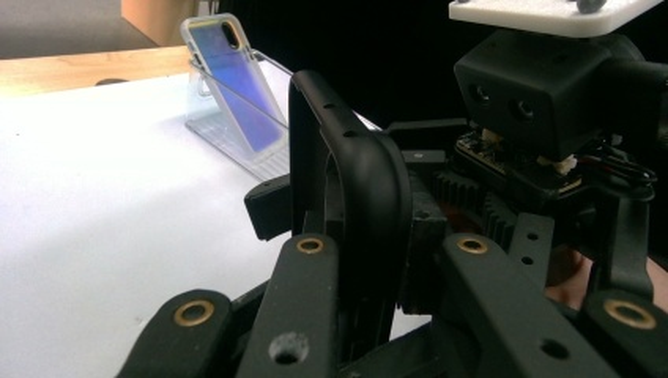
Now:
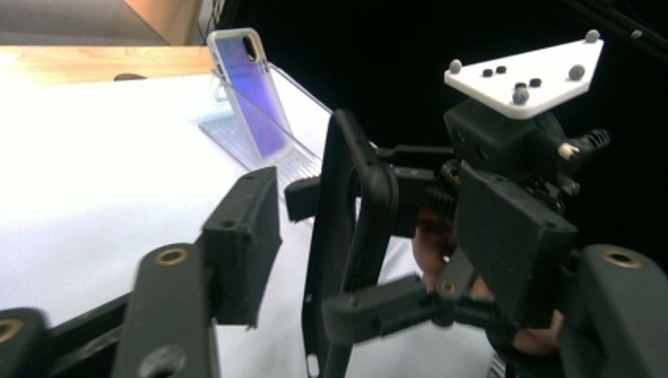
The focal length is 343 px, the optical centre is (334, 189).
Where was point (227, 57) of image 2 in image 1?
[205, 46]
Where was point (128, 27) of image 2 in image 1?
[129, 42]
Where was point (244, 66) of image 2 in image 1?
[226, 55]
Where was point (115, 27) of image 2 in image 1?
[117, 44]
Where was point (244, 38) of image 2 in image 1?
[224, 25]
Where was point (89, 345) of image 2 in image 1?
on the gripper
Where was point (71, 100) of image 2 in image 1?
[45, 109]
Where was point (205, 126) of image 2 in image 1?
[192, 125]
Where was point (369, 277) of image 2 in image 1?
moved
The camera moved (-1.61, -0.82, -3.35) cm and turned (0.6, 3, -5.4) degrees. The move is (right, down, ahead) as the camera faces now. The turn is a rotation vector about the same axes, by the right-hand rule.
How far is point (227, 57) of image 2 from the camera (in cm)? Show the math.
Match in image 1: (205, 46)
Lens distortion: small
Corrected for the turn = (205, 46) rotated by (-0.6, -3, 5.4) degrees = (199, 35)
Shift in x = 199 - 227 = -28 px
Pixels from centre = 199 - 334 = -135 px
Depth = (focal length × move right - pixels from centre × move ahead) / shift = (343 × (-1.61) - (-135) × (-3.35)) / (-28) = (-552.23 - 452.25) / (-28) = -1004.48 / (-28) = 35.9 cm
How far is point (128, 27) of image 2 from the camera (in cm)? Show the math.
Match in image 1: (129, 42)
Lens distortion: small
Corrected for the turn = (129, 42) rotated by (-0.6, -3, 5.4) degrees = (120, 22)
Shift in x = 120 - 128 = -8 px, too small to triangulate
Estimated depth ≈ 171.5 cm
